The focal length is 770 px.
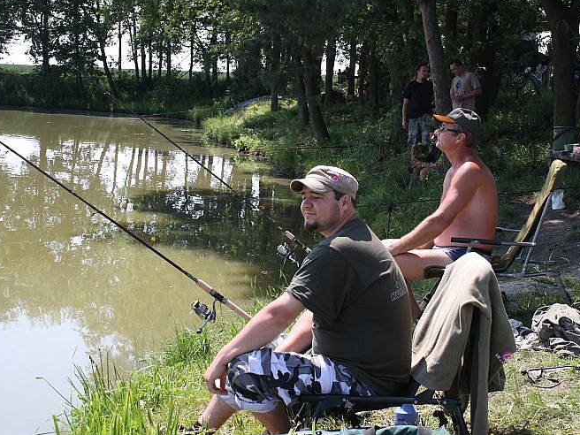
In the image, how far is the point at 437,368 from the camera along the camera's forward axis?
2781mm

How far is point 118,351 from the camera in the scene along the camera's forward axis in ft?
19.3

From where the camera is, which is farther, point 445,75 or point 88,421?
point 445,75

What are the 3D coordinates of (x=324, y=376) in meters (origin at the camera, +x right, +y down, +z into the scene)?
(0.12, 0.57, 2.79)

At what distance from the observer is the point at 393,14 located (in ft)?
44.5

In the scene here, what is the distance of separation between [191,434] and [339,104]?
21.3 m

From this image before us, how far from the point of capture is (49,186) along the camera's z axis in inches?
548

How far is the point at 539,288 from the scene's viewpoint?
5228mm

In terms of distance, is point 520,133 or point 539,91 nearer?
point 520,133

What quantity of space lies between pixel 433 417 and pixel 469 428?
32 cm

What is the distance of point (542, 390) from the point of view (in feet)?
11.5

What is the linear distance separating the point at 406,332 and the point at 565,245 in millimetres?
4241

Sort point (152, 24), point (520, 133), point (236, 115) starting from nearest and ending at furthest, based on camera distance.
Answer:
point (520, 133) < point (152, 24) < point (236, 115)

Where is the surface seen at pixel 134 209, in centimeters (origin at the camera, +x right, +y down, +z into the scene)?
(-236, -13, 1179)

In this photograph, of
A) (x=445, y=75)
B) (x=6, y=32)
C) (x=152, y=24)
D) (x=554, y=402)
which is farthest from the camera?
(x=6, y=32)

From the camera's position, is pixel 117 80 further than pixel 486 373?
Yes

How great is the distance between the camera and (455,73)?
408 inches

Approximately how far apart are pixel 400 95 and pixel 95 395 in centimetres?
1191

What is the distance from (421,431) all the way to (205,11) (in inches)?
839

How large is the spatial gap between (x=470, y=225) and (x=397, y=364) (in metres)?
1.79

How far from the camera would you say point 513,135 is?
1169 cm

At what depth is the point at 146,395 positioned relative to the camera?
4.16m

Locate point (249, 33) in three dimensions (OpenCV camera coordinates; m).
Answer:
(-0.89, -4.10, 17.16)
